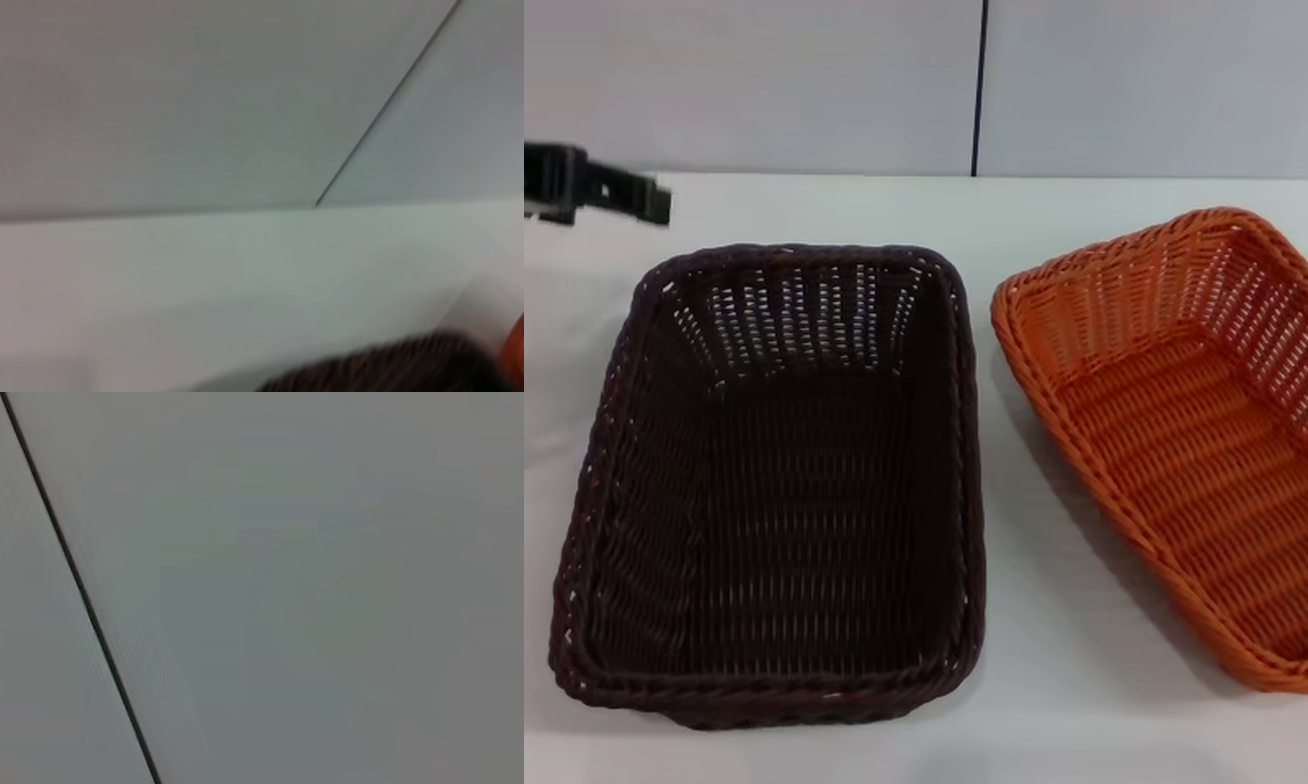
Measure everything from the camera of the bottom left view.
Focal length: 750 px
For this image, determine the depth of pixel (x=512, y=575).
0.417 meters
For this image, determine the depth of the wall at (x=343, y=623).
0.400 meters
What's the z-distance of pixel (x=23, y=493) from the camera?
0.393 meters
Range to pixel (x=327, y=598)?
0.400 meters
